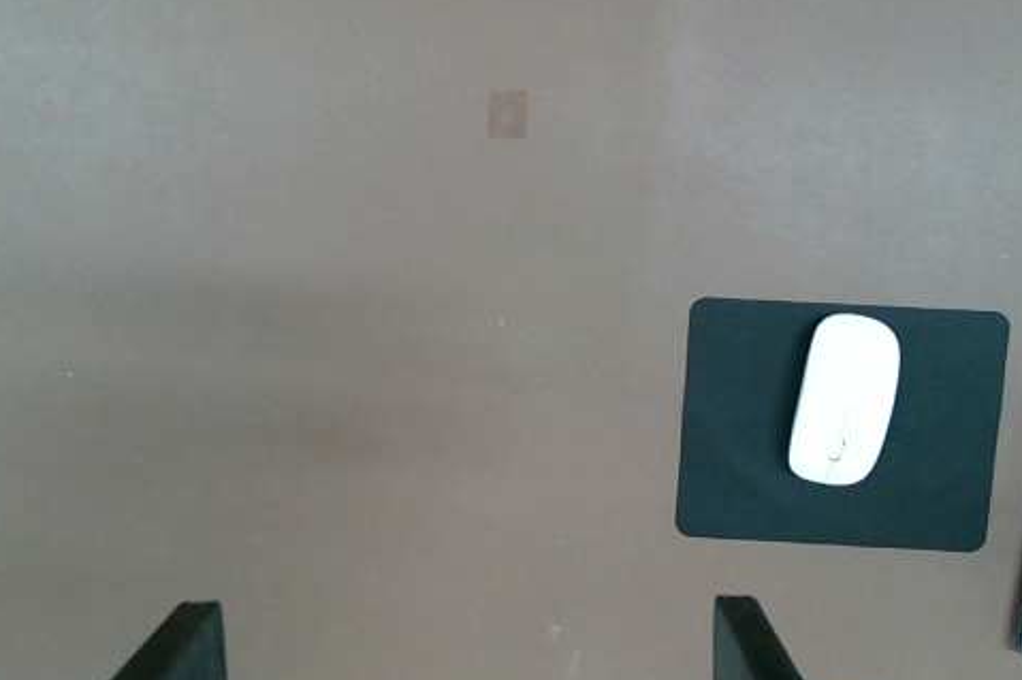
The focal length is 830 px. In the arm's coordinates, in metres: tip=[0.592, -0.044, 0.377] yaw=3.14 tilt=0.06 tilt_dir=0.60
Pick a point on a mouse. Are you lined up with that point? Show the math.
Mouse: pixel (848, 393)
Where the gripper would land: (539, 323)
Offset right in the picture ≈ 0.197 m
Offset up in the picture ≈ -0.047 m
Picture right, in the arm's axes = (cos(yaw), sin(yaw)) = (cos(3.14), sin(3.14)) = (-1.000, 0.002)
Picture up, in the arm's axes = (-sin(yaw), cos(yaw)) = (-0.002, -1.000)
Move = offset right · picture right + offset up · picture up = 0.197 · (-1.000, 0.002) + (-0.047) · (-0.002, -1.000) = (-0.197, 0.047) m
Target = tip + move = (0.592, -0.044) + (-0.197, 0.047) = (0.395, 0.003) m
Length of the move = √((-0.197)² + 0.047²) = 0.203 m
Lined up (within 0.02 m)? 0.203 ≥ 0.02, so no
